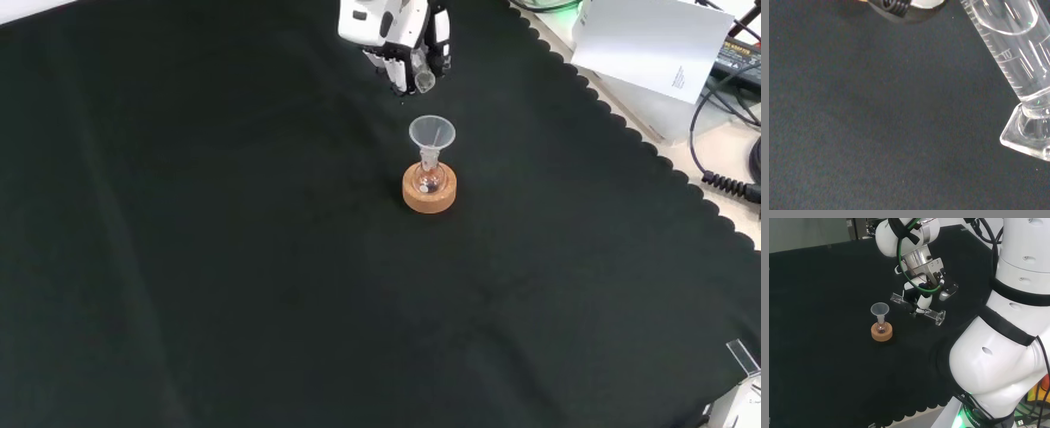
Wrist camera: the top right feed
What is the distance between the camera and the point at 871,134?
23.8 cm
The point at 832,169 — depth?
23.7 cm
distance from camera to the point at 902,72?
24.6 cm
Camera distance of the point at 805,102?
25.5 cm
